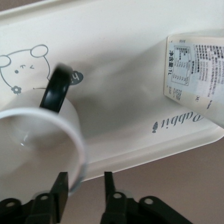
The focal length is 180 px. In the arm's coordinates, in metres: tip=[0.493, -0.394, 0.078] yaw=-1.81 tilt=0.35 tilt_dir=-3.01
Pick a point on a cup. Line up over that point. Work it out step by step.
Cup: pixel (24, 149)
Where the gripper would land: (81, 136)
Error right in the picture ≈ -0.069 m
Error up in the picture ≈ 0.000 m
Picture right, in the arm's axes = (cos(yaw), sin(yaw)) = (cos(-1.81), sin(-1.81)) = (-0.237, -0.972)
Picture up, in the arm's axes = (-sin(yaw), cos(yaw)) = (0.972, -0.237)
Move = error right × picture right + error up × picture up = -0.069 × (-0.237, -0.972) + 0.000 × (0.972, -0.237) = (0.016, 0.067) m
New position = tip + move = (0.493, -0.394) + (0.016, 0.067) = (0.509, -0.327) m
Length of the move = √(0.016² + 0.067²) = 0.069 m
Lined up before moving (within 0.02 m)? 0.069 ≥ 0.02, so no
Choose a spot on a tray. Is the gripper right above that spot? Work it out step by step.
Tray: pixel (134, 70)
Where the gripper would land: (81, 136)
Error right in the picture ≈ 0.066 m
Error up in the picture ≈ 0.084 m
Picture right, in the arm's axes = (cos(yaw), sin(yaw)) = (cos(-1.81), sin(-1.81)) = (-0.237, -0.972)
Picture up, in the arm's axes = (-sin(yaw), cos(yaw)) = (0.972, -0.237)
Move = error right × picture right + error up × picture up = 0.066 × (-0.237, -0.972) + 0.084 × (0.972, -0.237) = (0.066, -0.084) m
New position = tip + move = (0.493, -0.394) + (0.066, -0.084) = (0.559, -0.478) m
Length of the move = √(0.066² + (-0.084)²) = 0.107 m
Lined up (within 0.02 m)? 0.107 ≥ 0.02, so no
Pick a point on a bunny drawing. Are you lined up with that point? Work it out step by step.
Bunny drawing: pixel (24, 70)
Where the gripper would land: (81, 136)
Error right in the picture ≈ -0.059 m
Error up in the picture ≈ 0.090 m
Picture right, in the arm's axes = (cos(yaw), sin(yaw)) = (cos(-1.81), sin(-1.81)) = (-0.237, -0.972)
Picture up, in the arm's axes = (-sin(yaw), cos(yaw)) = (0.972, -0.237)
Move = error right × picture right + error up × picture up = -0.059 × (-0.237, -0.972) + 0.090 × (0.972, -0.237) = (0.101, 0.036) m
New position = tip + move = (0.493, -0.394) + (0.101, 0.036) = (0.594, -0.358) m
Length of the move = √(0.101² + 0.036²) = 0.107 m
Lined up (within 0.02 m)? 0.107 ≥ 0.02, so no
